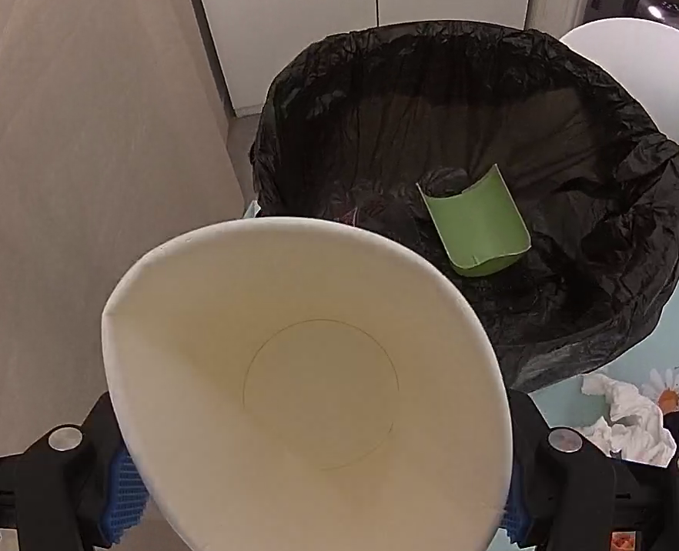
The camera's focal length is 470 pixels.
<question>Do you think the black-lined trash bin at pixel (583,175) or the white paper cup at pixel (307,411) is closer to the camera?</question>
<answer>The white paper cup.</answer>
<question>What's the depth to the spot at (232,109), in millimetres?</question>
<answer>1491 millimetres.</answer>
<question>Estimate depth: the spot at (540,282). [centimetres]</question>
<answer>35.8 centimetres.</answer>
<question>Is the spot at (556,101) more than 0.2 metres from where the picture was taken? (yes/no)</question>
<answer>Yes.</answer>
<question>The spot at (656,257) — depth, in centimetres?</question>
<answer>18.7 centimetres.</answer>
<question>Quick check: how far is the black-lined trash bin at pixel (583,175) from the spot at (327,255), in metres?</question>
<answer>0.275 metres.</answer>
